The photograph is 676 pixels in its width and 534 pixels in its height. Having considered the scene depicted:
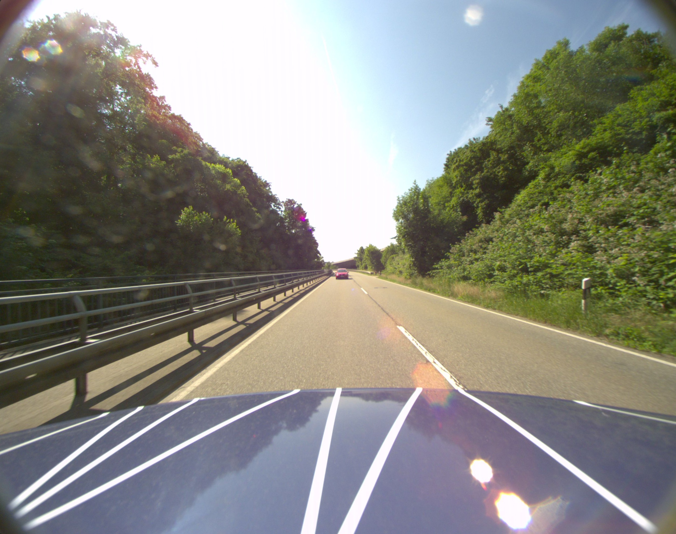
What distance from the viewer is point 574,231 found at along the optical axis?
8874 millimetres

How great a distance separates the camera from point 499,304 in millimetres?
8498

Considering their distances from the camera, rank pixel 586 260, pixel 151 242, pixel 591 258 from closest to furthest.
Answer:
pixel 586 260 → pixel 591 258 → pixel 151 242

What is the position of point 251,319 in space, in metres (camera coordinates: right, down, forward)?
(-2.83, 1.59, 7.63)

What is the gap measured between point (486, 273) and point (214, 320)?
37.2ft

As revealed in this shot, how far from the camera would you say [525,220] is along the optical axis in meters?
12.6

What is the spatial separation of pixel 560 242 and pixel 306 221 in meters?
52.6

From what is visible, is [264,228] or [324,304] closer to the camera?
[324,304]

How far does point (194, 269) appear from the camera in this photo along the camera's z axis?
66.5 ft

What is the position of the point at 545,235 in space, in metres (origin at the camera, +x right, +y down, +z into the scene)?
(9.11, -1.53, 10.49)

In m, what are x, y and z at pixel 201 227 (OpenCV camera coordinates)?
(-11.67, -3.56, 20.11)

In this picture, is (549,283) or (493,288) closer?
(549,283)

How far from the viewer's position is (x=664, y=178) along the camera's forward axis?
762cm

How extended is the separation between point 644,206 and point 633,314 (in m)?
4.78

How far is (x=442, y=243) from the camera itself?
19.1 metres

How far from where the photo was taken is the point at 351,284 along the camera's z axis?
77.3 feet

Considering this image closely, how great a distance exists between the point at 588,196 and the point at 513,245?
3.23 m

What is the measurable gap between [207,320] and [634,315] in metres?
8.22

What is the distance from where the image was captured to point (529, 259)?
952 centimetres

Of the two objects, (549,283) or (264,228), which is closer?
(549,283)

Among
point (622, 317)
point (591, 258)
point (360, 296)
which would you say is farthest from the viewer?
point (360, 296)

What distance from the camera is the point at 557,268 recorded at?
27.1ft

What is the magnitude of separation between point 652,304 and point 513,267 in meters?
4.67
